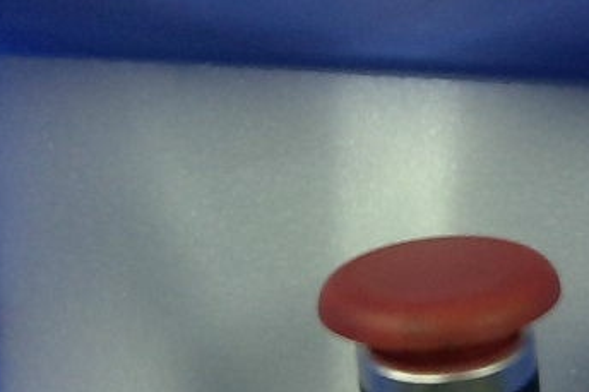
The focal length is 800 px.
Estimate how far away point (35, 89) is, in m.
0.17
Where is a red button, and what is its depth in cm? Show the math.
Location: (442, 305)
Endpoints: (319, 303), (553, 303)
Apparent size = 553 − 319 = 234 px
True size ≈ 4.1 cm
Depth = focal length × true size ÷ apparent size = 800 × 4.1 ÷ 234 = 14.0 cm
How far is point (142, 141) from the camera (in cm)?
17.1
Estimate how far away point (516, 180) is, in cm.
17.5
